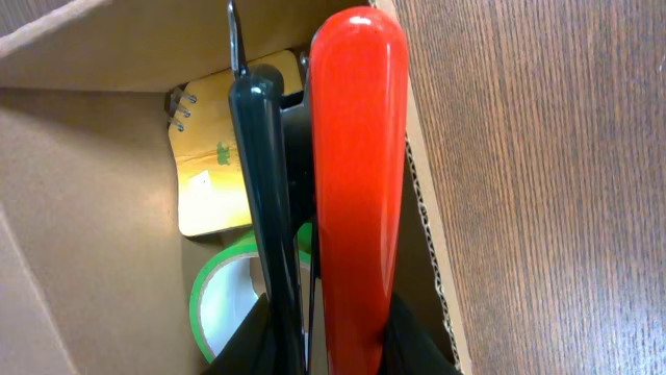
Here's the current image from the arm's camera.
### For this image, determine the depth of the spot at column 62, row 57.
It's 10.2 cm away.

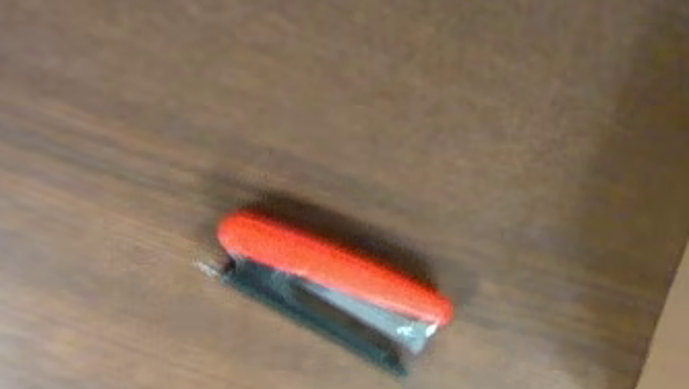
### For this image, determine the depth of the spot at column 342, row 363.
It's 30.2 cm away.

